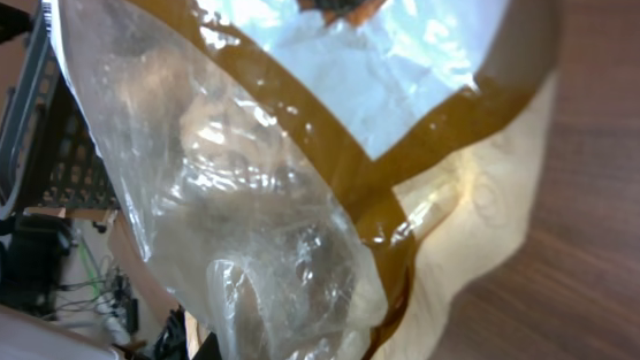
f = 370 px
I want to know how far the spot at (569, 350) is from the camera. (Unit: mm) Roughly is fine.
305 mm.
Would the spot at (612, 0) be farther from the viewpoint than the spot at (633, 245)? Write 1 for yes and 0 for no.
1
Camera distance of the spot at (5, 76)? (Unit: mm) Roughly is fine.
704 mm.
What's the depth of the spot at (626, 89) in this frame? (Unit: mm) Roughly is fine.
320 mm.
